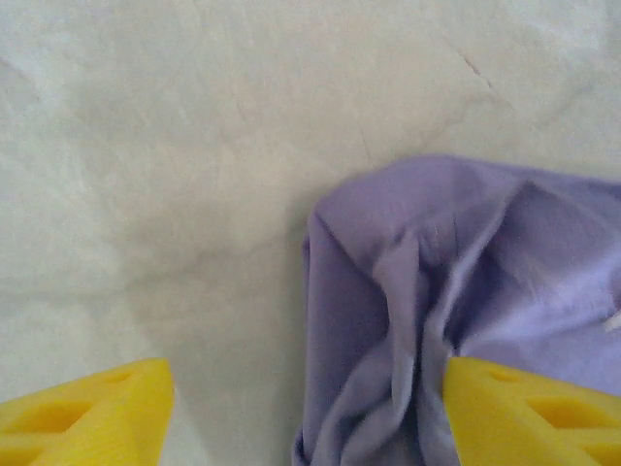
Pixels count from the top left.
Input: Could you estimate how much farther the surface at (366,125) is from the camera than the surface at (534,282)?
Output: By about 28 millimeters.
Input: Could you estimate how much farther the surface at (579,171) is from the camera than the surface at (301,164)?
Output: By about 40 millimeters.
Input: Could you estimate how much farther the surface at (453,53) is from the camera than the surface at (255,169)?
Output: By about 24 millimeters.
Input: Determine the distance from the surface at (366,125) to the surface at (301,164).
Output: They're about 30 millimeters apart.
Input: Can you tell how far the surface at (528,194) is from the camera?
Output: Looks like 124 millimeters.
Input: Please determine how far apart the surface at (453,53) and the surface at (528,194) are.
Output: The distance is about 69 millimeters.
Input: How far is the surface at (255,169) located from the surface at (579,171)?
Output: 152 millimeters or so.
